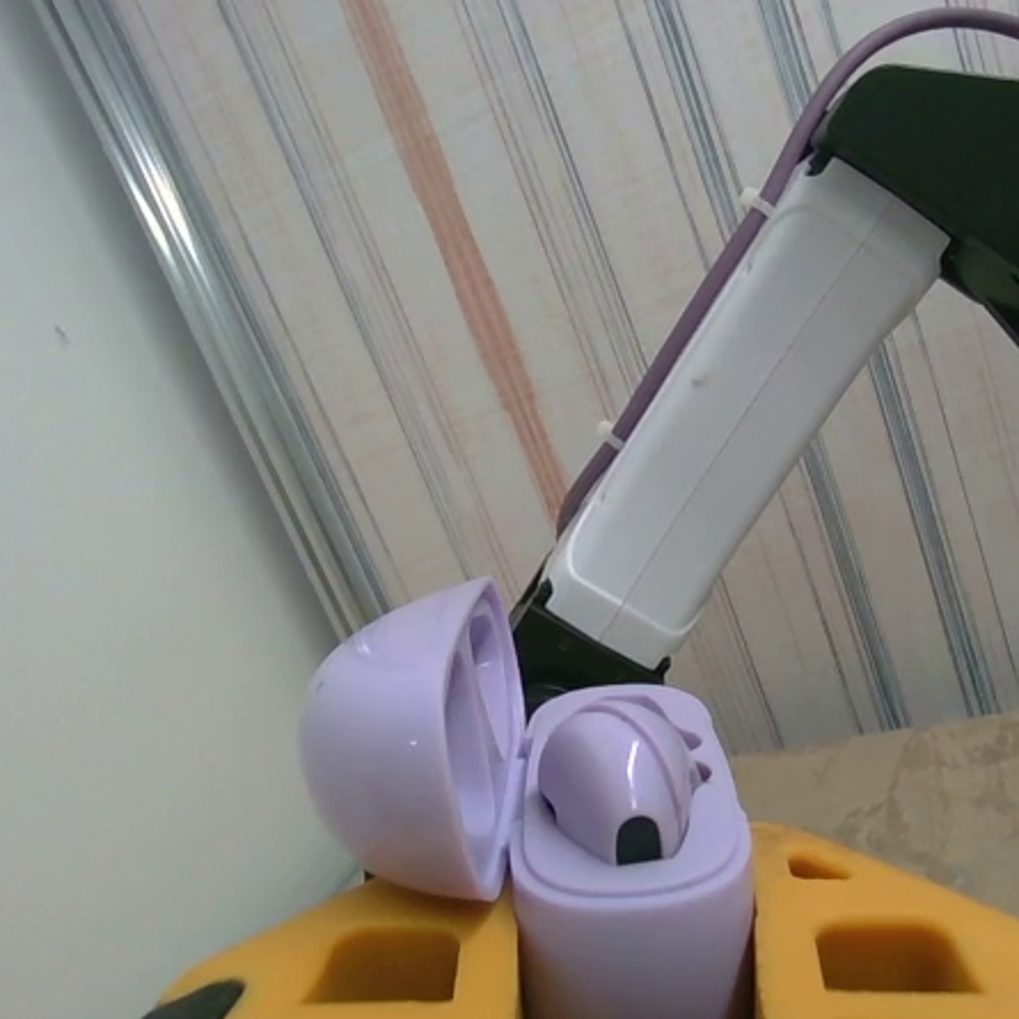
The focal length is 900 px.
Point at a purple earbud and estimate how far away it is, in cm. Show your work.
Pixel: (619, 772)
Endpoints: (618, 699), (618, 864)
Size in pixels = 864 - 699 = 165 px
True size ≈ 1.4 cm
Depth = focal length · true size / size in pixels = 900 · 1.4 / 165 = 7.6 cm
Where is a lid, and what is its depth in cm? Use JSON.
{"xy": [415, 704], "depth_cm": 6.9}
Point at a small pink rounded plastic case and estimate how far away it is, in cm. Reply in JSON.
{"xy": [420, 754], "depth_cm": 6.7}
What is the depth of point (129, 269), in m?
0.838
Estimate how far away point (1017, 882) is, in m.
0.519
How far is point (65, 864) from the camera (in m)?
0.660
